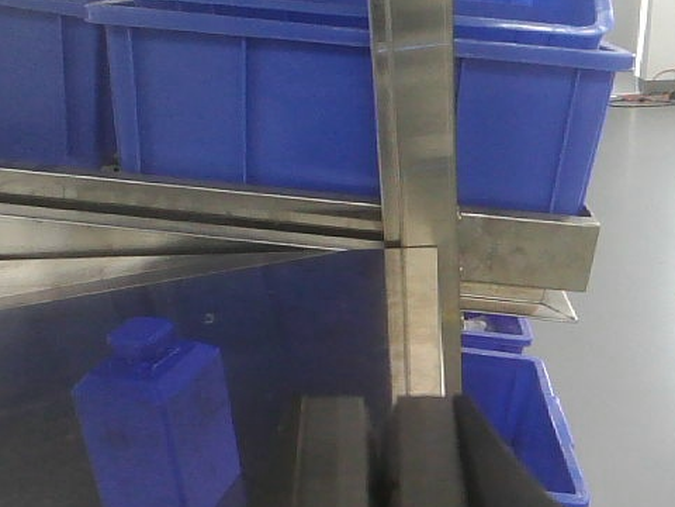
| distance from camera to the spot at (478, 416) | 11.0 centimetres. |
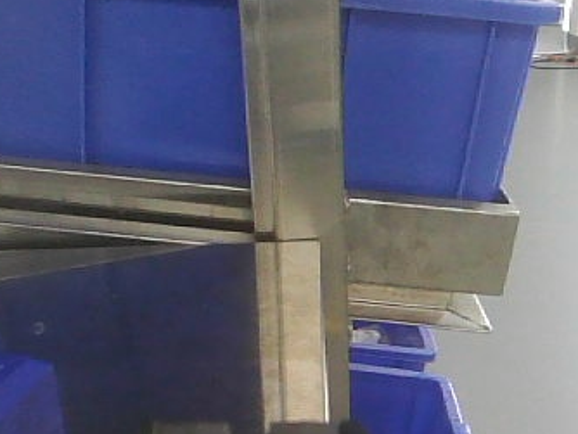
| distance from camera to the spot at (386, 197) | 62.8 centimetres. |
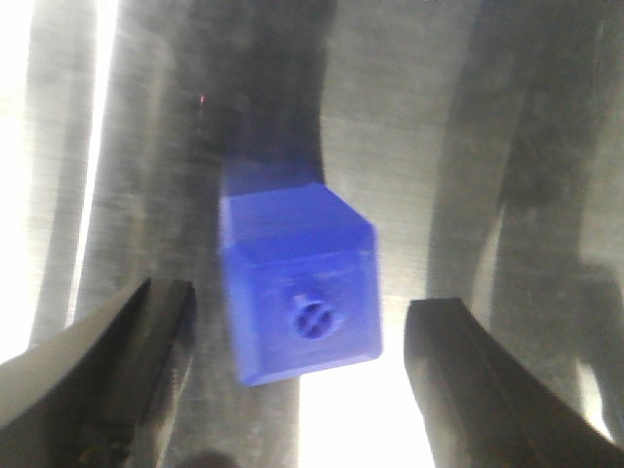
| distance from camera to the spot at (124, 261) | 19.1 centimetres. |
